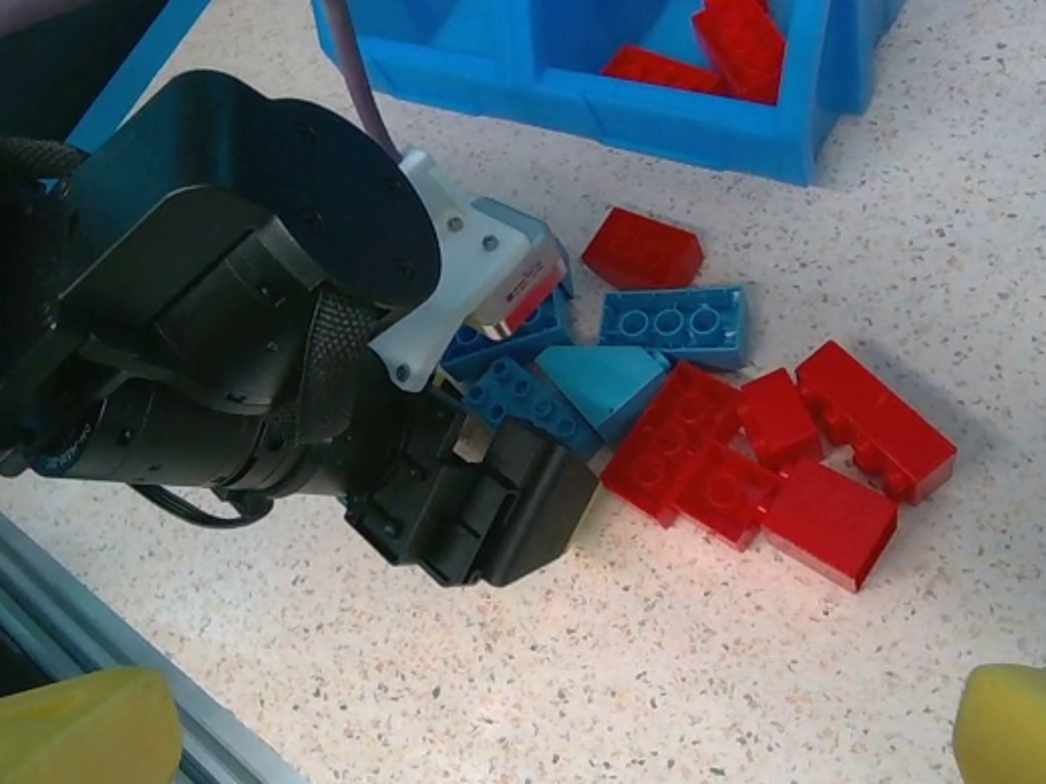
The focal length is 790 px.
Width of the bright red rectangular plastic brick @ x=827, y=521 please.
A) 14 centimeters
B) 6 centimeters
C) 4 centimeters
D) 9 centimeters

C

What's the depth of the bright red rectangular plastic brick @ x=827, y=521 in this frame?
A) 7 centimeters
B) 28 centimeters
C) 14 centimeters

B

